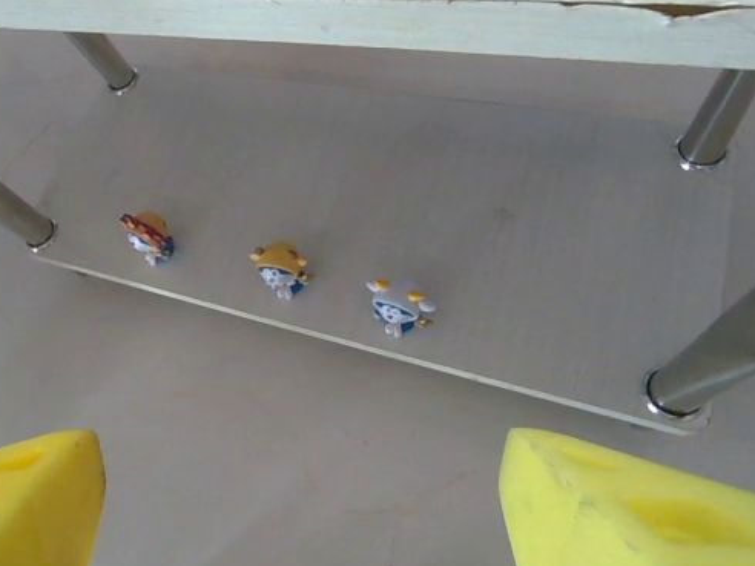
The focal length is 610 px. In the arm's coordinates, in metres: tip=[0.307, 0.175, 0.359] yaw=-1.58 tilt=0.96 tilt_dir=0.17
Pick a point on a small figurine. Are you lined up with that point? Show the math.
Small figurine: pixel (399, 304)
Going straight down, the gripper lands at: (427, 529)
Error right in the picture ~ 0.000 m
Error up in the picture ~ 0.116 m
Picture right, in the arm's axes = (cos(yaw), sin(yaw)) = (cos(-1.58), sin(-1.58)) = (-0.009, -1.000)
Picture up, in the arm's axes = (-sin(yaw), cos(yaw)) = (1.000, -0.009)
Move = error right * picture right + error up * picture up = 0.000 * (-0.009, -1.000) + 0.116 * (1.000, -0.009) = (0.116, -0.001) m
Target = tip + move = (0.307, 0.175) + (0.116, -0.001) = (0.423, 0.174) m
Distance to move = sqrt(0.116**2 + (-0.001)**2) = 0.116 m
Lined up (within 0.02 m)? 0.116 >= 0.02, so no
